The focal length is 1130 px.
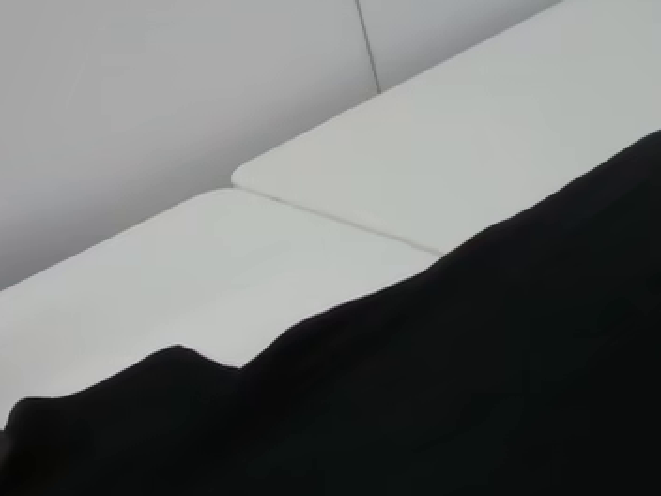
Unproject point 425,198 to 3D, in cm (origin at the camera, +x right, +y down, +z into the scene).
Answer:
(5.9, -3.1, 71.6)

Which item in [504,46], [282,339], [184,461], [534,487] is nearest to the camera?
[534,487]

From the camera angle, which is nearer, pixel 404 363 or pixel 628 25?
pixel 404 363

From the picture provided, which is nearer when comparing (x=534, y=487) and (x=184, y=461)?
(x=534, y=487)

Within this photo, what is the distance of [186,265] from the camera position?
2.369 ft

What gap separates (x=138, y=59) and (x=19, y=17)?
0.310ft

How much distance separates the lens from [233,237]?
29.23 inches

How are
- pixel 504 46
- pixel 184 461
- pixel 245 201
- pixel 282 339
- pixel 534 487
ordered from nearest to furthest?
pixel 534 487 < pixel 184 461 < pixel 282 339 < pixel 245 201 < pixel 504 46

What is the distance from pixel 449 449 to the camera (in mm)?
475

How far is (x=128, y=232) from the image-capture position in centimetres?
80.1

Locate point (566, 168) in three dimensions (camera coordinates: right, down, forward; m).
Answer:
(0.142, -0.048, 0.700)

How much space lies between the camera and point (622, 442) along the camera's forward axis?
0.454 metres

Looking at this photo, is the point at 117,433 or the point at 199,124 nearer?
the point at 117,433

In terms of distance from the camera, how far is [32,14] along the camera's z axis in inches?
31.39

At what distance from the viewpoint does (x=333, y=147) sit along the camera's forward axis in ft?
2.756

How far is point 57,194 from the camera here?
84.2 cm

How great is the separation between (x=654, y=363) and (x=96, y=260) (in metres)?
0.406

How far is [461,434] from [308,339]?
12.7cm

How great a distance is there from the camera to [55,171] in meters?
0.837

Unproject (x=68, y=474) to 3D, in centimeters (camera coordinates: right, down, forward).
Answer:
(-12.2, 10.5, 52.7)

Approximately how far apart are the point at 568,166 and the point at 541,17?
12.53 inches

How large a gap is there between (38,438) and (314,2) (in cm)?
46.8

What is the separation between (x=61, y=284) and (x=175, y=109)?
19.0cm
